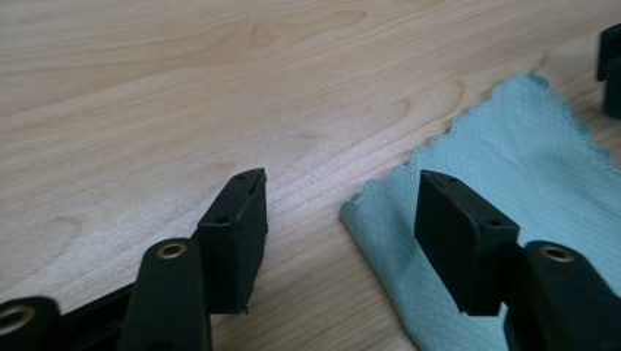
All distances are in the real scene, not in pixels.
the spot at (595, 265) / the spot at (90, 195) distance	18.4 cm
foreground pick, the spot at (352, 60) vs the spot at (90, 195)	the spot at (90, 195)
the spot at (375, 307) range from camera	10.3 cm
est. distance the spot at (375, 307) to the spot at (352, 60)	10.8 cm
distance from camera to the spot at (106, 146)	11.3 cm
